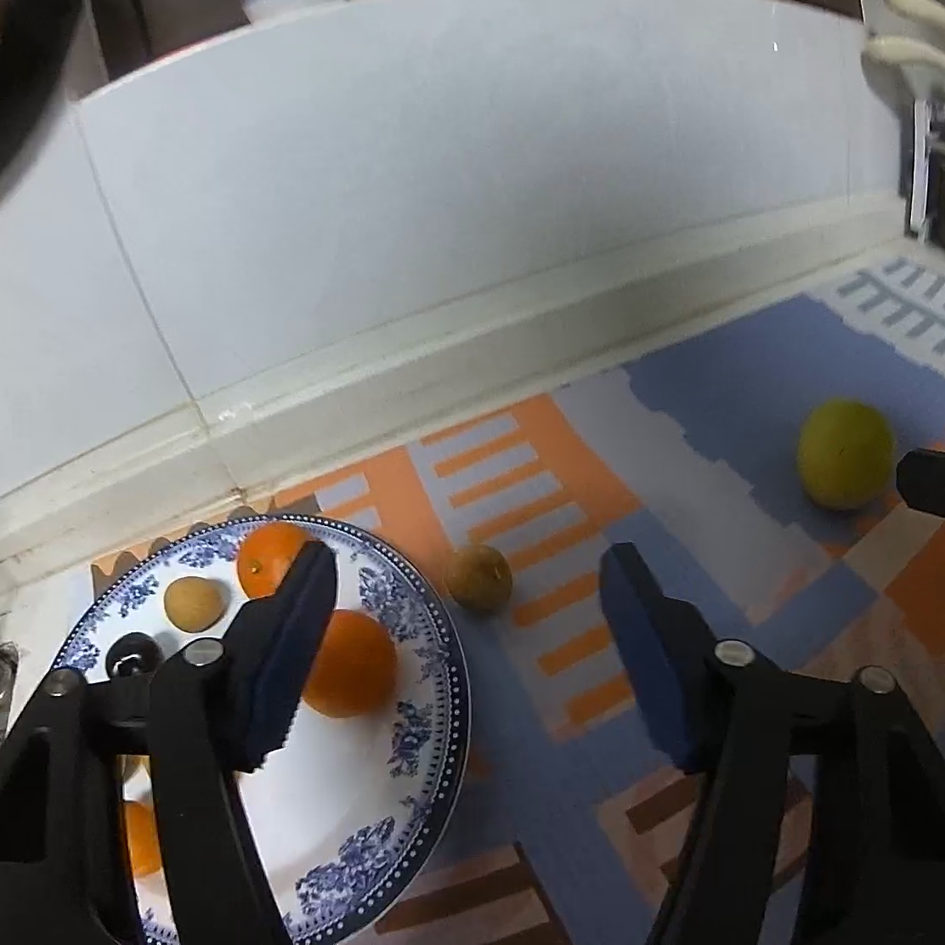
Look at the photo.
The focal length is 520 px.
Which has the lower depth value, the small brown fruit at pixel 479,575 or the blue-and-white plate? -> the blue-and-white plate
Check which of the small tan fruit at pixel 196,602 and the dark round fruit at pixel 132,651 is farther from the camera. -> the small tan fruit
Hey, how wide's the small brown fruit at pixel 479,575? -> 28 millimetres
